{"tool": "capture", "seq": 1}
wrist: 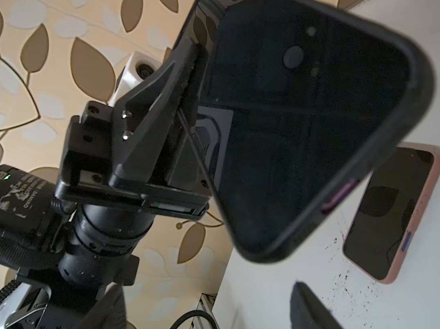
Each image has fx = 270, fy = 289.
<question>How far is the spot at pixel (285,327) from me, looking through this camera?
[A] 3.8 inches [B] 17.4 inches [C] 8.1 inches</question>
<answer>[B] 17.4 inches</answer>
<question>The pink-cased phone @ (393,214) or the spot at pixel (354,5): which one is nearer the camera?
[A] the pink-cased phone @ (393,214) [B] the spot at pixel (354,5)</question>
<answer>[A] the pink-cased phone @ (393,214)</answer>
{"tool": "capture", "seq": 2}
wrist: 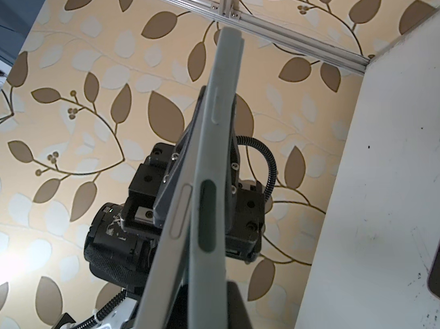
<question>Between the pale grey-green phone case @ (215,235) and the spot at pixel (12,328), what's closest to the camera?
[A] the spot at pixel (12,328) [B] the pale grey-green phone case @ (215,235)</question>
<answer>[B] the pale grey-green phone case @ (215,235)</answer>
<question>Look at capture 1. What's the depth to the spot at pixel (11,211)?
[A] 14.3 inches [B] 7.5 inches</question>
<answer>[B] 7.5 inches</answer>
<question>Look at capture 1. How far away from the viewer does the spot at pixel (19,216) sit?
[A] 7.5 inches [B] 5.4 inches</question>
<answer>[A] 7.5 inches</answer>
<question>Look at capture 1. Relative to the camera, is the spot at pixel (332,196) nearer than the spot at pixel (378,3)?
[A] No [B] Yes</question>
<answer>[B] Yes</answer>
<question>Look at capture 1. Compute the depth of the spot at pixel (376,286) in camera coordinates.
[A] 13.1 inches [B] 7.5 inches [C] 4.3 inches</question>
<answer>[A] 13.1 inches</answer>
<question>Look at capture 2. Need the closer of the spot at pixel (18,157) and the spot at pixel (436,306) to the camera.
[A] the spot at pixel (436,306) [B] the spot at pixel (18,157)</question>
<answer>[A] the spot at pixel (436,306)</answer>
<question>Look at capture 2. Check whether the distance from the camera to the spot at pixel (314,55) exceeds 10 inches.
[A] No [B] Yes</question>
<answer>[B] Yes</answer>
